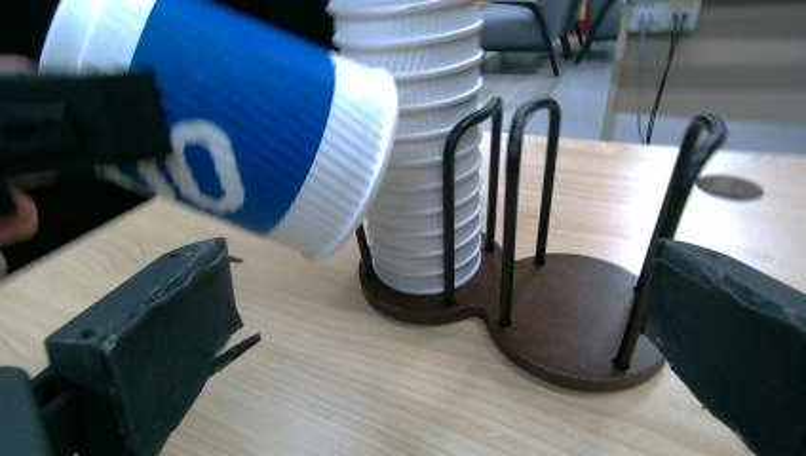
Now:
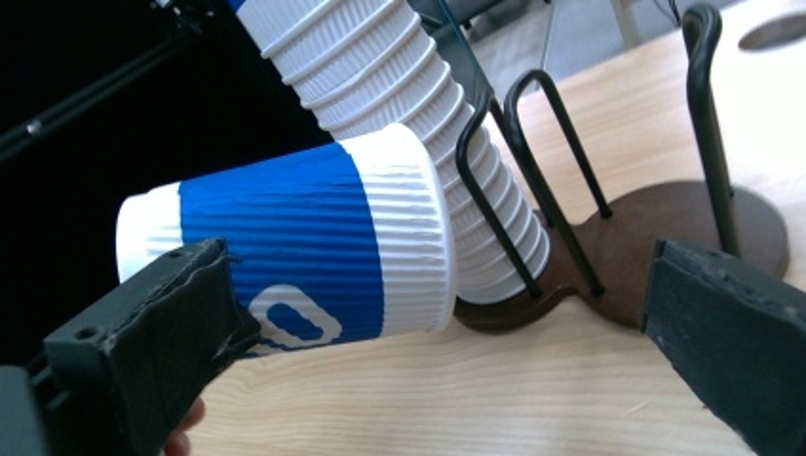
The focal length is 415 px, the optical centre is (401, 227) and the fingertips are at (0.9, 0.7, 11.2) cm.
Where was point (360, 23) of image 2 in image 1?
out of view
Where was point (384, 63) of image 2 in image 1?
[425, 12]
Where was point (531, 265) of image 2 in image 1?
[458, 273]
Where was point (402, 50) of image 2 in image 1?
[447, 10]
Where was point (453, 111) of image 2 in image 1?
[462, 96]
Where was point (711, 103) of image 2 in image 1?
[687, 198]
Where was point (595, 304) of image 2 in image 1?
[496, 334]
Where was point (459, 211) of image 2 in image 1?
[422, 191]
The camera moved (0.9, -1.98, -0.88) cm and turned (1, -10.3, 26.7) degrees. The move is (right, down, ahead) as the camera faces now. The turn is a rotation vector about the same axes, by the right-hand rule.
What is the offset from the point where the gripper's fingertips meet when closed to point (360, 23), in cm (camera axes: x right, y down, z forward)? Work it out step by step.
Match in image 1: out of view, so can't triangulate
Depth ~ 18.4 cm
Right of the camera = (x - centre x) * depth / focal length = (360 - 401) * 18.4 / 415 = -1.8 cm
Down from the camera = (y - centre y) * depth / focal length = (23 - 227) * 18.4 / 415 = -9.0 cm
From the fingertips = (right, down, depth) - fingertips = (-1.8, -9.0, 18.4) - (0.9, 0.7, 11.2) = (-2.7, -9.7, 7.2) cm
Would closing now pinch that exact spot? no
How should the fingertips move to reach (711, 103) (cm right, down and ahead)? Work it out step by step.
Match in image 1: (687, 198)
Lens distortion: small
With the camera's turn undone = (687, 198) rotated by (-1, 10.3, -26.7) degrees = (758, 39)
Disparity in y = 39 - 103 = -64 px
Pixels from centre = 39 - 227 = -188 px
Depth = (focal length * move down - pixels from centre * move ahead) / disparity = (415 * (-1.98) - (-188) * (-0.88)) / (-64) = (-821.7 - 165.44) / (-64) = -987.14 / (-64) = 15.4 cm
Right of the camera ~ 11.7 cm
Down from the camera ~ -4.7 cm
From the fingertips = (right, down, depth) - fingertips = (11.7, -4.7, 15.4) - (0.9, 0.7, 11.2) = (10.8, -5.4, 4.2) cm
Would closing now pinch that exact spot? no
